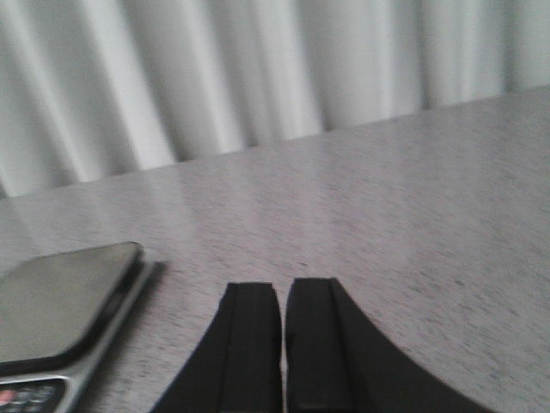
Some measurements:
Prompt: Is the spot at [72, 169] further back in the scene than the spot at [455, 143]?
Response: Yes

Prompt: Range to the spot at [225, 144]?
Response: Somewhere near 713 millimetres.

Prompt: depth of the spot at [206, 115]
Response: Around 705 millimetres.

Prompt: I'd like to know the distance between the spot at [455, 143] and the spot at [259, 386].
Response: About 520 millimetres.

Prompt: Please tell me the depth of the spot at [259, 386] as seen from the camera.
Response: 71 millimetres or so.

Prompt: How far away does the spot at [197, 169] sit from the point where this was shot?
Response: 663 millimetres from the camera.

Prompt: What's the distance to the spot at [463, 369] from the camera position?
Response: Looks like 249 millimetres.

